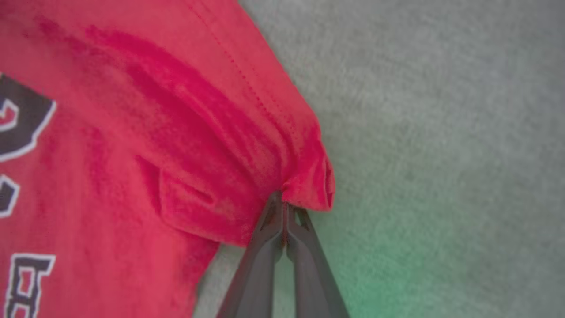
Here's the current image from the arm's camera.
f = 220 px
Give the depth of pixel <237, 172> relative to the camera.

Around 104 millimeters.

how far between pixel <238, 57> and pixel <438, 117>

Around 97 millimeters.

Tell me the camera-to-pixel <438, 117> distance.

Around 100 millimeters.

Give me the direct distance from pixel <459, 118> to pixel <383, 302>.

Around 93 millimeters.

